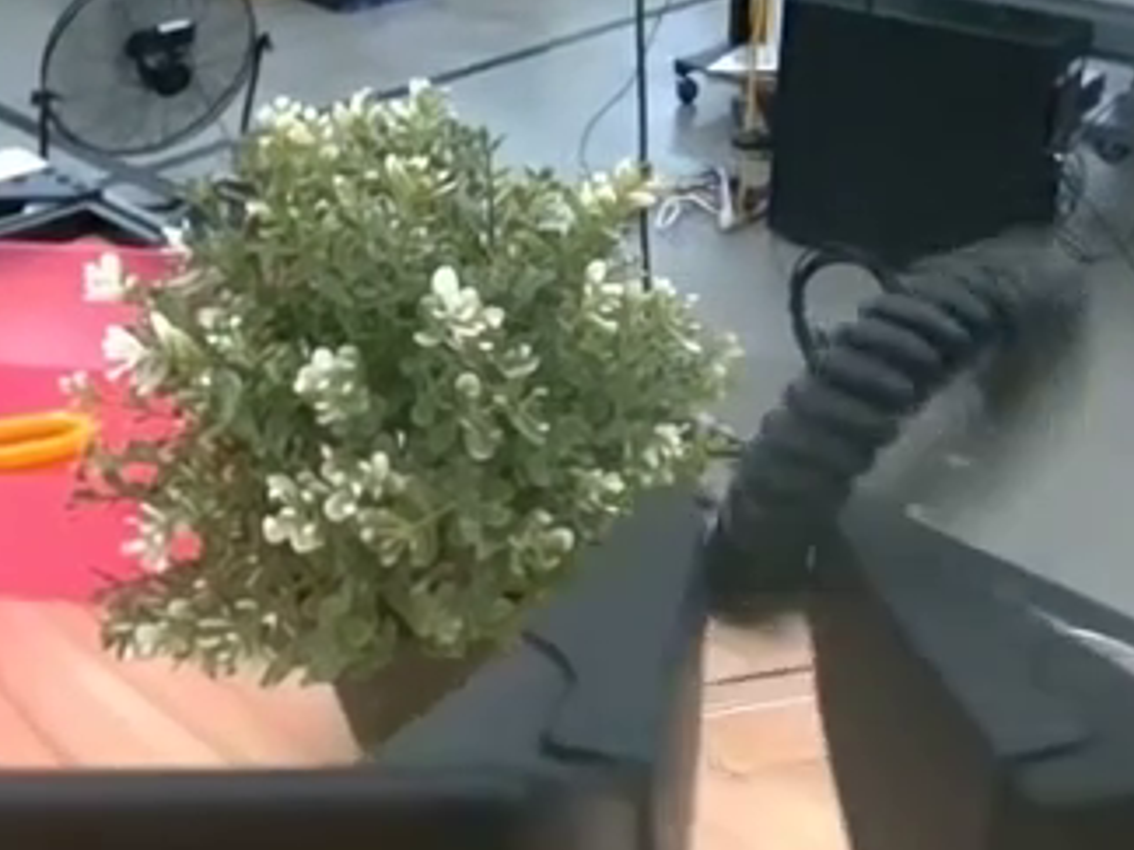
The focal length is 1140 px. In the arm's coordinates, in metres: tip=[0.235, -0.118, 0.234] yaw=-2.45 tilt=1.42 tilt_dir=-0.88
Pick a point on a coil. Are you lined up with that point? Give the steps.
Coil: pixel (764, 529)
Where the gripper would land, going straight down: (761, 536)
Offset right in the picture ≈ -0.001 m
Offset up in the picture ≈ -0.009 m
Picture right, in the arm's axes = (cos(yaw), sin(yaw)) = (cos(-2.45), sin(-2.45)) = (-0.770, -0.638)
Picture up, in the arm's axes = (-sin(yaw), cos(yaw)) = (0.638, -0.770)
Move = offset right × picture right + offset up × picture up = -0.001 × (-0.770, -0.638) + (-0.009) × (0.638, -0.770) = (-0.005, 0.008) m
Target = tip + move = (0.235, -0.118) + (-0.005, 0.008) = (0.230, -0.110) m
Length of the move = √((-0.005)² + 0.008²) = 0.009 m
Lined up (within 0.02 m)? 0.009 < 0.02, so yes
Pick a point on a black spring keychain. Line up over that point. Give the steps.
Black spring keychain: pixel (890, 390)
Where the gripper would land, going straight down: (761, 536)
Offset right in the picture ≈ 0.010 m
Offset up in the picture ≈ -0.004 m
Picture right, in the arm's axes = (cos(yaw), sin(yaw)) = (cos(-2.45), sin(-2.45)) = (-0.770, -0.638)
Picture up, in the arm's axes = (-sin(yaw), cos(yaw)) = (0.638, -0.770)
Move = offset right × picture right + offset up × picture up = 0.010 × (-0.770, -0.638) + (-0.004) × (0.638, -0.770) = (-0.010, -0.003) m
Target = tip + move = (0.235, -0.118) + (-0.010, -0.003) = (0.225, -0.121) m
Length of the move = √((-0.010)² + (-0.003)²) = 0.010 m
Lined up already (within 0.02 m)? 0.010 < 0.02, so yes
